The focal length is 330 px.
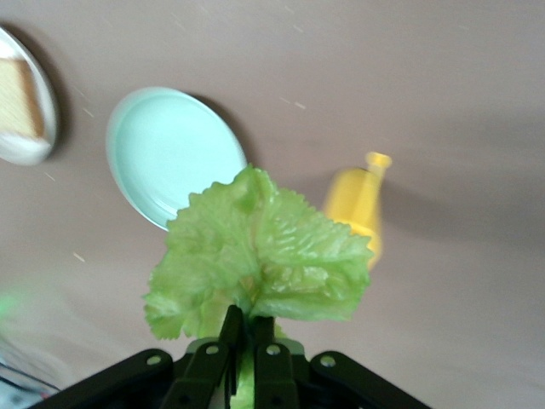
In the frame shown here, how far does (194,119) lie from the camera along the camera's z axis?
0.407 m

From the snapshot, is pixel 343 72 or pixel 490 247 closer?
pixel 343 72

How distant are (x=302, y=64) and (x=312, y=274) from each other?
0.274m

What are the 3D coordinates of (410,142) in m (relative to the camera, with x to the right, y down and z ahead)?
(0.145, -0.068, 0.352)

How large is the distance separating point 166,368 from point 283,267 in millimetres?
62

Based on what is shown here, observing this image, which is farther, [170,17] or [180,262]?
[170,17]

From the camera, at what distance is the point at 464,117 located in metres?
0.327

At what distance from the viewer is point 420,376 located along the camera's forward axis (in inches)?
19.12

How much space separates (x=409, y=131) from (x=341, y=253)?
249 millimetres

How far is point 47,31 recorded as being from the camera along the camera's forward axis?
1.395 feet

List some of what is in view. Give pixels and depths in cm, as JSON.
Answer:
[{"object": "lettuce", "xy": [255, 256], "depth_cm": 15.0}]

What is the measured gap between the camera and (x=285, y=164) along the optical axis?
15.97 inches

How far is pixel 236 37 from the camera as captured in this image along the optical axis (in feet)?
1.179

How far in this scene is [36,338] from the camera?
0.779m

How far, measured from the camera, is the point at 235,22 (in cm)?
35.3

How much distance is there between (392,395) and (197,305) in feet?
0.306

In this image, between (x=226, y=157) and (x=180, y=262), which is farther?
(x=226, y=157)

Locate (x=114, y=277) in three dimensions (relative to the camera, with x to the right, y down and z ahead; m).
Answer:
(-0.292, 0.130, 0.597)
